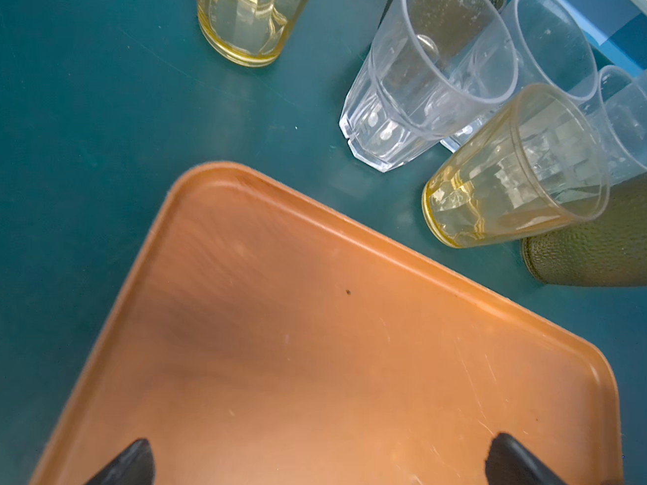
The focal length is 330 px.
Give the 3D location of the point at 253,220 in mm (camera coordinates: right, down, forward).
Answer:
(-43, -11, 199)

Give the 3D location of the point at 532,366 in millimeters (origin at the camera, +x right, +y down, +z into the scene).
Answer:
(165, 91, 259)

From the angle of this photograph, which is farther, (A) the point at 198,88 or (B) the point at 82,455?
(A) the point at 198,88

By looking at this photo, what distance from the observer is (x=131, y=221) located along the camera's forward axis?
0.174 metres

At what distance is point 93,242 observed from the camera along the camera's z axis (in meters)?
0.164

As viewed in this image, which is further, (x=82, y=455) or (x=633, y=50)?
(x=633, y=50)

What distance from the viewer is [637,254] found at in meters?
0.219

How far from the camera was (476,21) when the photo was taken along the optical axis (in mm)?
217

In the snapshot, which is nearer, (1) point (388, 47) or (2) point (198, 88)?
(1) point (388, 47)

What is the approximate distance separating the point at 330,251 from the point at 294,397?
84 millimetres

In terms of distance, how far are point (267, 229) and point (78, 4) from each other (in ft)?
0.527

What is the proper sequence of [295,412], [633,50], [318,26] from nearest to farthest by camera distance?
[295,412] < [318,26] < [633,50]

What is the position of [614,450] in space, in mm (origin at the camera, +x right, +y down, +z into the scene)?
(232, 155, 259)

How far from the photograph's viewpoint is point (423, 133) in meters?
0.210

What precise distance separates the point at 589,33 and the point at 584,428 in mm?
479

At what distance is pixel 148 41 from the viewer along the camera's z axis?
0.205 m

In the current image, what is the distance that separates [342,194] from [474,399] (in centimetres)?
16.1

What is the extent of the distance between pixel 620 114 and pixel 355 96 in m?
0.228

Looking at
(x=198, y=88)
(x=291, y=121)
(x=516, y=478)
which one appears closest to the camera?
(x=516, y=478)

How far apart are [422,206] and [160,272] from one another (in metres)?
0.190

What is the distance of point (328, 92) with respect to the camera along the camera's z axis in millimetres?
255

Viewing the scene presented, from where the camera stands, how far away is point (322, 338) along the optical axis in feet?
0.636

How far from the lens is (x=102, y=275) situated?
0.529 feet
